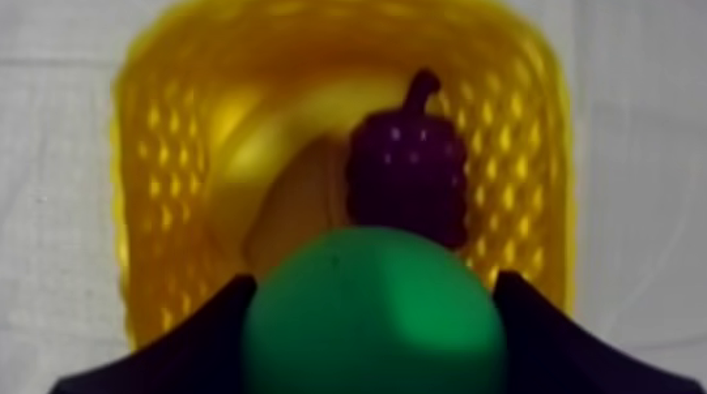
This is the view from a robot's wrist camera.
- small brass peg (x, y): Can't see any small brass peg.
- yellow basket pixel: [165, 128]
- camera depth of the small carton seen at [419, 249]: Small carton not visible.
